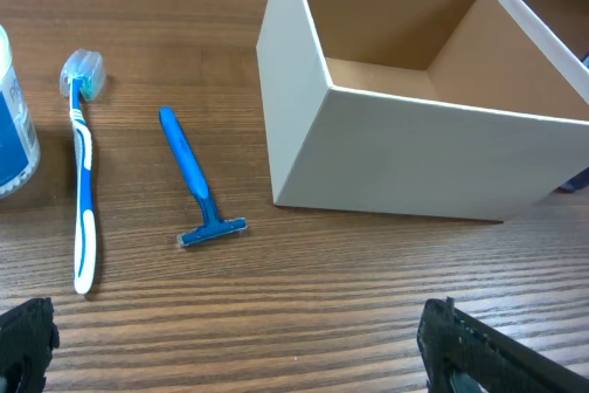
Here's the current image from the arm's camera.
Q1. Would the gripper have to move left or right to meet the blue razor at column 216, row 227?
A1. left

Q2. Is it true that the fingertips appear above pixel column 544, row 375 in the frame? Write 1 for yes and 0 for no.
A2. 1

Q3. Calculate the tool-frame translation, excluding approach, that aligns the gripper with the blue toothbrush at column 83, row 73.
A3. left: 11.4 centimeters, up: 2.3 centimeters

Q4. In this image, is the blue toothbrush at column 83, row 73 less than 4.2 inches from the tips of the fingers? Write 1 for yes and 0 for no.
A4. 0

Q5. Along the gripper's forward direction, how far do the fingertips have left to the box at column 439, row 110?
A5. 12.6 centimeters

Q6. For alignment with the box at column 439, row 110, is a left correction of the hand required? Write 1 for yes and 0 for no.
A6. 0

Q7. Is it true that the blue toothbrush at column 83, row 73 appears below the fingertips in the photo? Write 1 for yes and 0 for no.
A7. 0

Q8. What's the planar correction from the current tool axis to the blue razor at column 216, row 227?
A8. left: 1.4 centimeters, down: 5.4 centimeters

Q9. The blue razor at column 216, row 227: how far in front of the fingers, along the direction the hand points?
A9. 12.6 centimeters

